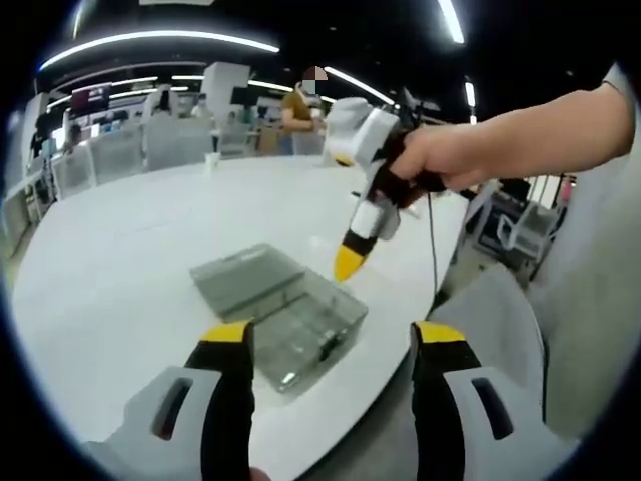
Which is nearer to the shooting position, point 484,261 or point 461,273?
point 461,273

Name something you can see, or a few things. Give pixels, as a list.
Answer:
- worktop (131, 231)
- person (297, 105)

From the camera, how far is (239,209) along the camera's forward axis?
0.562 m

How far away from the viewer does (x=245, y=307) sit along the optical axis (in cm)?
25.3

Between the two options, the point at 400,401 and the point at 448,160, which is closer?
the point at 448,160

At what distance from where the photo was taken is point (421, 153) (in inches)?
6.96

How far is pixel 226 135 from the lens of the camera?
2407mm

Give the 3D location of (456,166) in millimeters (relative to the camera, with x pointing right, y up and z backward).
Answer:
(118, 62, -167)

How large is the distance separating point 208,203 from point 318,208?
1.125 feet

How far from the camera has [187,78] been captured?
3.060 metres

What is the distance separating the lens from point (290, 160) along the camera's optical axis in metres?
1.263

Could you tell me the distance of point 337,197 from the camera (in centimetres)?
79.2

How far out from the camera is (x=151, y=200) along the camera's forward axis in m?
0.506

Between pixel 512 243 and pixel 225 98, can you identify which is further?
pixel 225 98

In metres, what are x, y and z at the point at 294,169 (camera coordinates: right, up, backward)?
(-0.181, 0.329, -1.068)

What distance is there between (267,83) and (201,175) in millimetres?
4539

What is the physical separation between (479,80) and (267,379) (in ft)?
16.068

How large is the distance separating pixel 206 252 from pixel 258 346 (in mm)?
234
